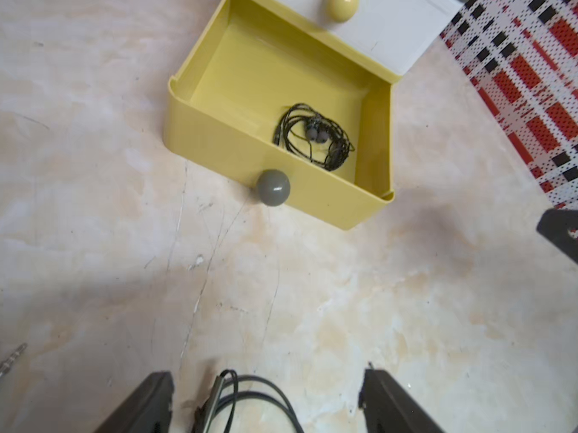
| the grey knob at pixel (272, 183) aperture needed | 2.7 cm |
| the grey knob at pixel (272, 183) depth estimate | 22.8 cm |
